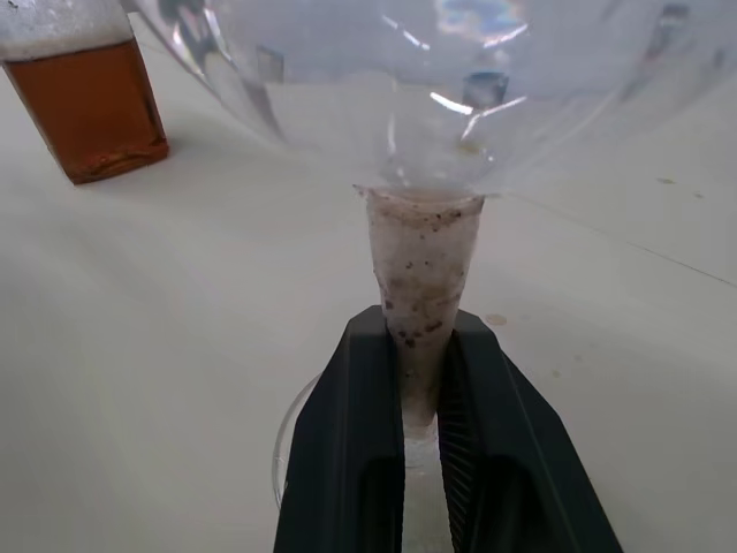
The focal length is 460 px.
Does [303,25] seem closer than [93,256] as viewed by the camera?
Yes

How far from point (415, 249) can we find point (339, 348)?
2.3 centimetres

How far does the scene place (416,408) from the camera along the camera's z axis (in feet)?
0.277

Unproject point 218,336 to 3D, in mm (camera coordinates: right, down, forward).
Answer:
(-47, 20, 151)

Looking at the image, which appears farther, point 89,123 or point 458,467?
point 89,123

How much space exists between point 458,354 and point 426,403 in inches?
0.59

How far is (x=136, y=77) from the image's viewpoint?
0.734ft

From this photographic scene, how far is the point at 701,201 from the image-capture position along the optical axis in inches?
7.99

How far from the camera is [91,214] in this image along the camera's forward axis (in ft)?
0.703

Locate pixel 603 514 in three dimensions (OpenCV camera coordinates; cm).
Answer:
(3.0, 3.0, 5.6)

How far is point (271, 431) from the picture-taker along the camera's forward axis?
12.3 cm

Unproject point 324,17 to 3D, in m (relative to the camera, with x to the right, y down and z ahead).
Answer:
(-0.007, -0.053, 0.092)

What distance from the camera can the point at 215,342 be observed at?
14.9 cm

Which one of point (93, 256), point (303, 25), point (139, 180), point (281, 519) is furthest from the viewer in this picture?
point (139, 180)

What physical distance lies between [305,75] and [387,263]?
0.060m

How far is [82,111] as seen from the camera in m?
0.218

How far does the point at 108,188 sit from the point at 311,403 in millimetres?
215

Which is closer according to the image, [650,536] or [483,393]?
[483,393]

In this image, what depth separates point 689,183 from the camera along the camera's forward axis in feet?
0.703

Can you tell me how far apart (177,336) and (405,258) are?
0.112 m

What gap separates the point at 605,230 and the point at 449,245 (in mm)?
154

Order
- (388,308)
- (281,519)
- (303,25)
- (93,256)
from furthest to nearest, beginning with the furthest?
(93,256), (303,25), (388,308), (281,519)

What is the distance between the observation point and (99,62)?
0.210 m
